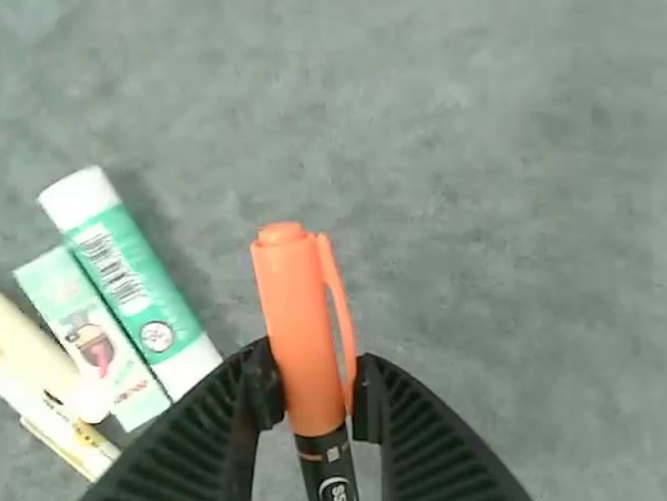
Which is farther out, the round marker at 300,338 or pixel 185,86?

pixel 185,86

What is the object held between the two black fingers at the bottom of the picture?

It is a marker or highlighter with an orange cap and a black body.

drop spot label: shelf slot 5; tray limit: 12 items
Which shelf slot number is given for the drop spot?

The drop spot is shelf slot 5.

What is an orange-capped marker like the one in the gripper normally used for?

It is normally used for writing on or highlighting text.

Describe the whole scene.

A black two-fingered gripper holds an orange-capped pen above a mottled grey surface. To the left lie a green and white tube with a barcode, a small pale green box with a picture on it, and some cream and yellow items. The rest of the surface is mostly empty.

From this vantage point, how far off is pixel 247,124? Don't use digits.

twenty centimetres

